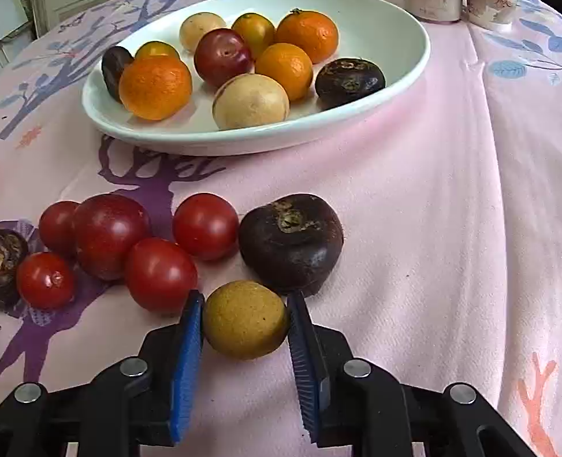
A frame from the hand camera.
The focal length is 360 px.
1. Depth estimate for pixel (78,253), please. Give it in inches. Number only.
5.5
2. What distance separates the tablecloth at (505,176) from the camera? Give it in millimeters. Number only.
164
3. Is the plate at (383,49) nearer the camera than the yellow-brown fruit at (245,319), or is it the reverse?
yellow-brown fruit
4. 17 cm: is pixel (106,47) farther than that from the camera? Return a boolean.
True
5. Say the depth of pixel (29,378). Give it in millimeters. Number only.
126
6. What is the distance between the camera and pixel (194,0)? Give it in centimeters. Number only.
42.0
